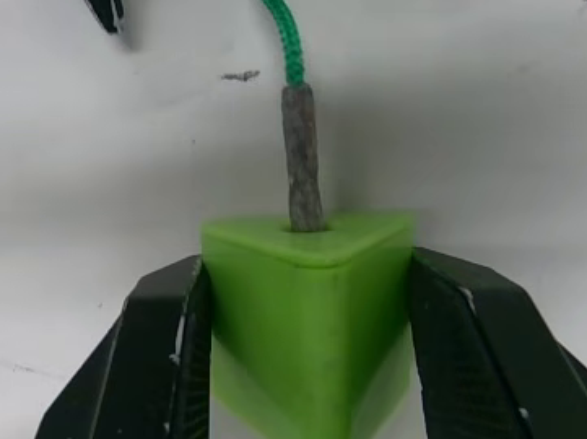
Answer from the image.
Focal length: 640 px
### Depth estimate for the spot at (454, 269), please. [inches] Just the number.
3.4

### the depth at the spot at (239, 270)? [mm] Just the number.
87

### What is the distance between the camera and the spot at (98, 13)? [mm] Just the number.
91

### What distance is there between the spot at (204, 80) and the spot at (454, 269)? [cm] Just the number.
4.8

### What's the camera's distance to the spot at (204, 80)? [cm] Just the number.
10.2

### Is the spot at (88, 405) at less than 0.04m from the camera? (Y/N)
N

